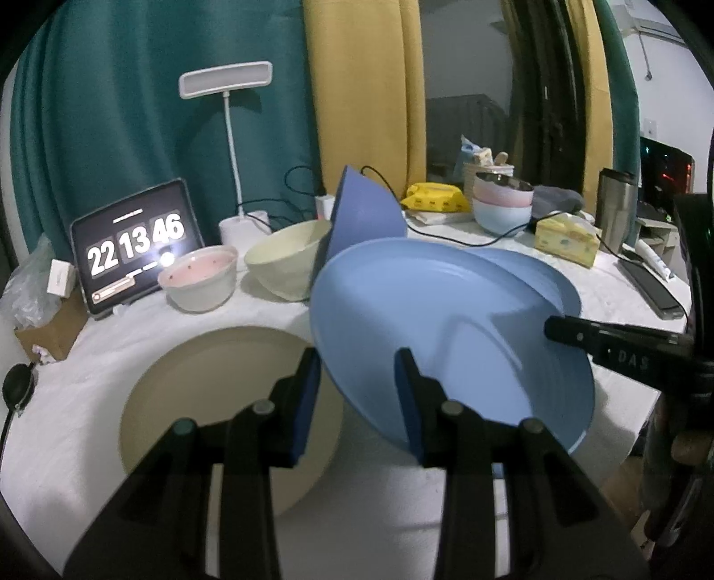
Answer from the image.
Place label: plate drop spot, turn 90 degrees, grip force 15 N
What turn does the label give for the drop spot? 90 degrees
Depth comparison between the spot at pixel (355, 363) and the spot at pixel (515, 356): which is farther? the spot at pixel (515, 356)
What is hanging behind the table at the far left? It is a teal curtain.
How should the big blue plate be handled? Grip it firmly by the rim and keep it steady so it doesn't slip or knock the bowls behind it.
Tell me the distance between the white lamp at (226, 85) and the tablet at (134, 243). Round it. 30 cm
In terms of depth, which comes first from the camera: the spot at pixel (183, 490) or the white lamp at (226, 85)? the spot at pixel (183, 490)
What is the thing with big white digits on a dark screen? A tablet showing the time
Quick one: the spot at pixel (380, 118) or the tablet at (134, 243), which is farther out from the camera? the spot at pixel (380, 118)
